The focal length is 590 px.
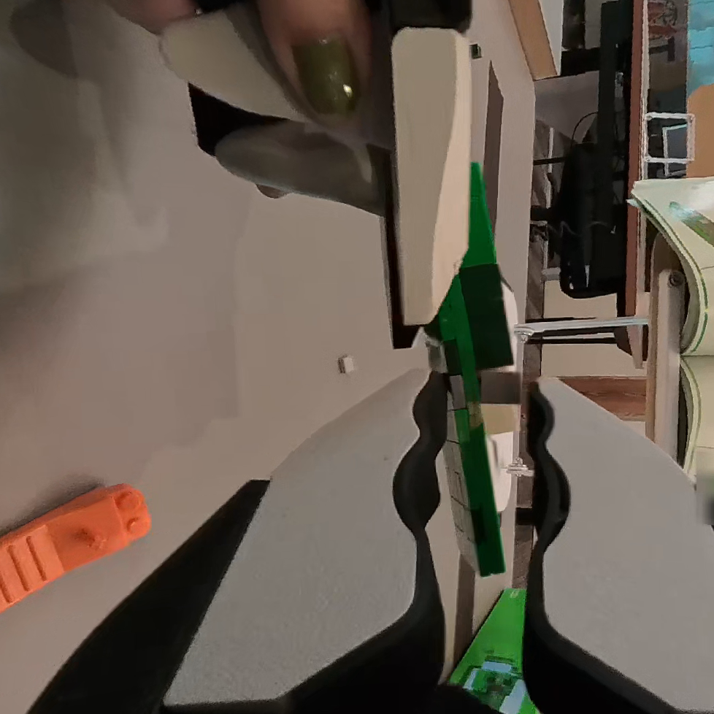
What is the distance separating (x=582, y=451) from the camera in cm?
9.3

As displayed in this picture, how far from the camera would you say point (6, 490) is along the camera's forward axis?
170 mm

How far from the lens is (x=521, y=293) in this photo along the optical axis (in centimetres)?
66.2

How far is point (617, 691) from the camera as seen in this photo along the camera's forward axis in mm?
56

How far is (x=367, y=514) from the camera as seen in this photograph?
0.09 meters

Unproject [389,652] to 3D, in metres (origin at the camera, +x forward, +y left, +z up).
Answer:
(0.065, -0.004, -0.034)

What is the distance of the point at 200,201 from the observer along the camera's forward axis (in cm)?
23.3

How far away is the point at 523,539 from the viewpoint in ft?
6.55

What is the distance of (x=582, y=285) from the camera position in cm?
252.1

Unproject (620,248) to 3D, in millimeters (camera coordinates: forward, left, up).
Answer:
(1712, -824, 330)

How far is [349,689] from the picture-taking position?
0.06m
